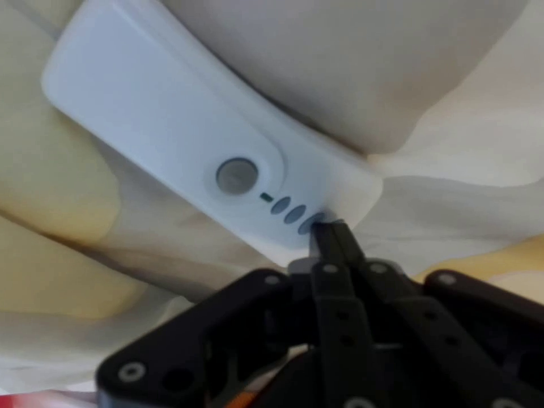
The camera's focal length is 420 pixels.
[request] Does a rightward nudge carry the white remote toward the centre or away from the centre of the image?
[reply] Toward the centre
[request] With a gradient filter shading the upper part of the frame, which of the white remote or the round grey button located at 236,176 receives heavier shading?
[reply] The white remote
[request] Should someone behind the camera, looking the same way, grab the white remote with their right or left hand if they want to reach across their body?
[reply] Right
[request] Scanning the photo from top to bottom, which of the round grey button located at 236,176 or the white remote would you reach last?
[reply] The round grey button
